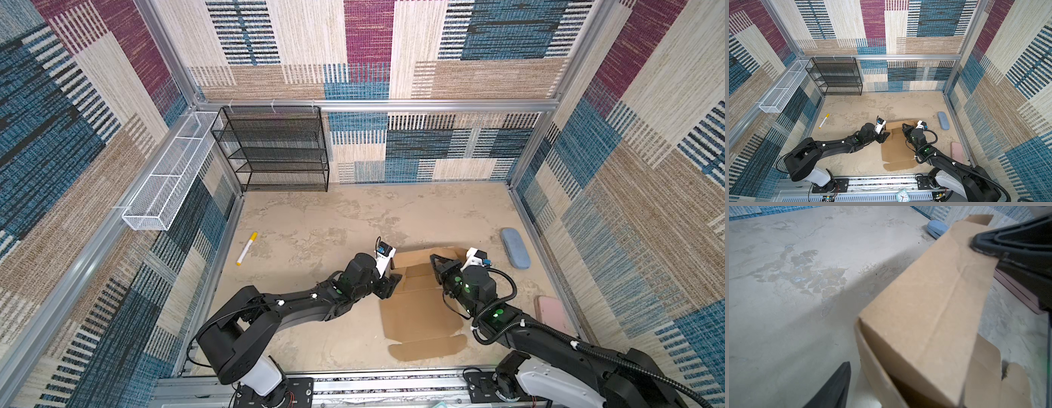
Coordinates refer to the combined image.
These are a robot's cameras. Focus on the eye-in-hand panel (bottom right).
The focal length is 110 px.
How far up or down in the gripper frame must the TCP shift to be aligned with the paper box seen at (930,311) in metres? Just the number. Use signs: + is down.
-0.060
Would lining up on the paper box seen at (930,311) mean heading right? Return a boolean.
true
